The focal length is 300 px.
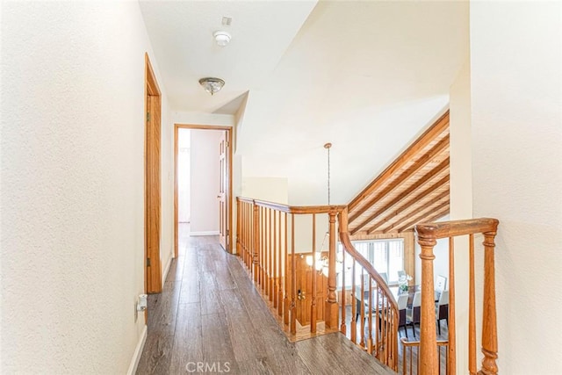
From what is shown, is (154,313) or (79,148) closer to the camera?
(79,148)

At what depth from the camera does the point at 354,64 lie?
3.39 metres

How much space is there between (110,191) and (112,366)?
0.75 m

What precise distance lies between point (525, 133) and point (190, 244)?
492 cm

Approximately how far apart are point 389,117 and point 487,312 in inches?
147

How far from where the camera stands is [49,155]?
0.77 metres

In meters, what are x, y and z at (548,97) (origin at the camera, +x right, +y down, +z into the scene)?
(0.92, -0.31, 1.04)

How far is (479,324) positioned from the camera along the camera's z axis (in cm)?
128

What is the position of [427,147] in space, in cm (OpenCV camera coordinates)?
(249, -67, 513)

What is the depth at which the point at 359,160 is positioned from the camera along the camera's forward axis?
5.52 meters

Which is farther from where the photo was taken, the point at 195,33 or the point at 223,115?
the point at 223,115

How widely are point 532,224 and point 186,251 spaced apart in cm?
434

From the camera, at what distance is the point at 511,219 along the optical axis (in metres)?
1.17

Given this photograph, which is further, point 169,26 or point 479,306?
point 169,26

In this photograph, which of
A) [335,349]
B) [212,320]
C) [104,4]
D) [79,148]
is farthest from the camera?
[212,320]

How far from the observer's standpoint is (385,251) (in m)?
9.69

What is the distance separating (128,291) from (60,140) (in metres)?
1.06

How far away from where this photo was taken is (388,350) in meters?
3.05

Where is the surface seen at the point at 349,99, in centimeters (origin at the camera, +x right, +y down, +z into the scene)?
(91, -118, 404)

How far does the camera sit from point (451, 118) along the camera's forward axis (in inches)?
135

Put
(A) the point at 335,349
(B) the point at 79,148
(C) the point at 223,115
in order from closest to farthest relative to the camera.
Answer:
1. (B) the point at 79,148
2. (A) the point at 335,349
3. (C) the point at 223,115

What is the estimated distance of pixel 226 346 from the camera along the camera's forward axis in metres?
1.92

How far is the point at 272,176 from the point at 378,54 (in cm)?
292
